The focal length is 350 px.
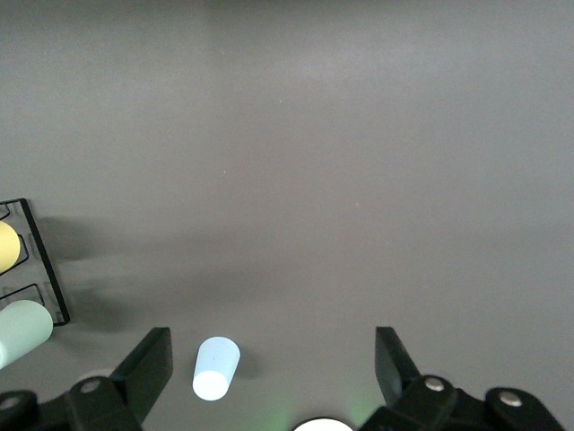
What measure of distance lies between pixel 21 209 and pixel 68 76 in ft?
0.750

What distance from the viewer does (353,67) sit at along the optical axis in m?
0.517

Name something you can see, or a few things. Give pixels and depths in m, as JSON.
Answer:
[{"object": "blue cup", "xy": [216, 368], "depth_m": 0.561}]

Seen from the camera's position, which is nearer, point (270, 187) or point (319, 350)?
point (270, 187)

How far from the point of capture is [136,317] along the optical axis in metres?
0.616

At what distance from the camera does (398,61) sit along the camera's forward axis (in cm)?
51.7

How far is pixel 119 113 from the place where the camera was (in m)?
0.524

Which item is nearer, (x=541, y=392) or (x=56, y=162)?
(x=56, y=162)

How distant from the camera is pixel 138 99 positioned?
0.519m

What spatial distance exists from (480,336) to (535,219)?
9.29 inches

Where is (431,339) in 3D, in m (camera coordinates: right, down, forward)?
(0.267, 0.230, 0.646)

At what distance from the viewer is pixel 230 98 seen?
1.717 ft

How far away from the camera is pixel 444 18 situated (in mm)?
503

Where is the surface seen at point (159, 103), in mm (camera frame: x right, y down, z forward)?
(-197, -171, 522)

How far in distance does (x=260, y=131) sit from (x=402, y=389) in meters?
0.472

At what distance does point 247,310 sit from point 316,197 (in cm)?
23.7

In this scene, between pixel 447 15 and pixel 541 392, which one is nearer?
pixel 447 15

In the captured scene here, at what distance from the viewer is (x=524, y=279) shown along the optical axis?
0.619 m
